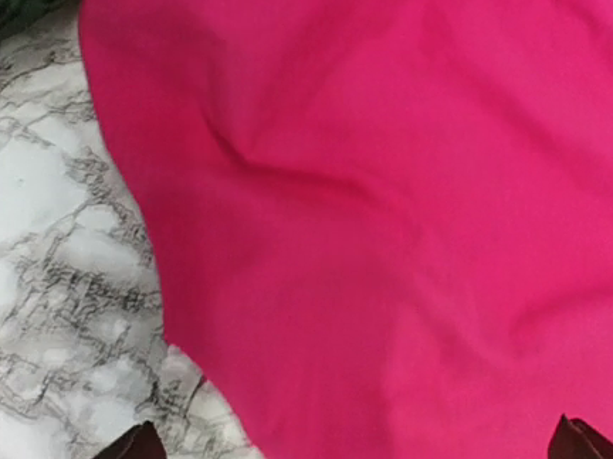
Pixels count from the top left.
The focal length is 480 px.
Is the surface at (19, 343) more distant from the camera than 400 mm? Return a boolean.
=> false
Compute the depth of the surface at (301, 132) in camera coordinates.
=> 18.4 cm
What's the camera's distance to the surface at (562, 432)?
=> 8.6 cm
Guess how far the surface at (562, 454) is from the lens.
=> 8.3 cm
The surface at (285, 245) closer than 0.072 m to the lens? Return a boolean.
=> false
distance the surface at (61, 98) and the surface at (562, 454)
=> 20.5 cm
